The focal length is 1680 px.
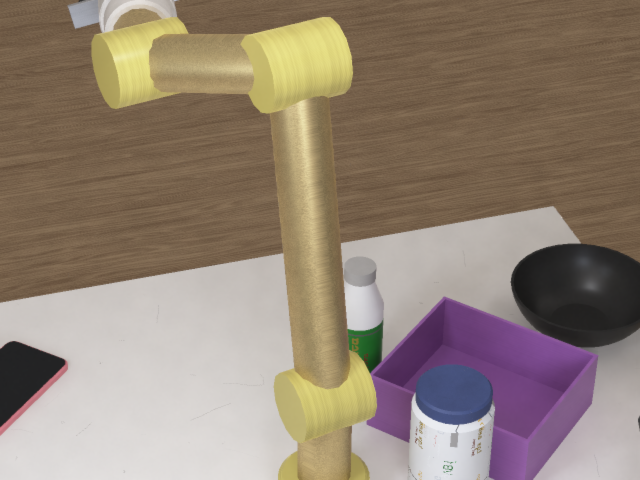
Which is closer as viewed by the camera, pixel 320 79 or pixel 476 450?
pixel 320 79

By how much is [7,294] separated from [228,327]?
1.531 m

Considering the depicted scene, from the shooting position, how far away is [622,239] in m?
3.334

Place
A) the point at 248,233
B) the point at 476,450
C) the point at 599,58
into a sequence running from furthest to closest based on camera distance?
the point at 599,58
the point at 248,233
the point at 476,450

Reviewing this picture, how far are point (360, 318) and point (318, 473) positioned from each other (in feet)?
0.566

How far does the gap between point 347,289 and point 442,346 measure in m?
0.169

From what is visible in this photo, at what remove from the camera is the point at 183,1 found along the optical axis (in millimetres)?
4139

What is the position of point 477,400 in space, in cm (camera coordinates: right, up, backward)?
(13.5, -13.7, -144.0)

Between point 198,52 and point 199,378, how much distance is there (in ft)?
1.429

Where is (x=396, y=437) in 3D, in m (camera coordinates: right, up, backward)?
(0.072, -0.187, -1.590)

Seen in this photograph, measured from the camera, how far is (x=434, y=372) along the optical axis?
147.0 centimetres

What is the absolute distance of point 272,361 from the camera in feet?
5.510

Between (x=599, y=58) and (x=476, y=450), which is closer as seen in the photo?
(x=476, y=450)

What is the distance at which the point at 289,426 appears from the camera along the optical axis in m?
1.447

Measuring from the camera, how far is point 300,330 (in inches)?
55.01

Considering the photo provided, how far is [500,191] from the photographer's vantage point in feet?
11.382

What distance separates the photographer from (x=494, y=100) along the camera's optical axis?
3.766 metres

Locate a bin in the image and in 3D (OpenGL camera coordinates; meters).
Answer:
[512, 373], at (0.190, -0.132, -1.663)
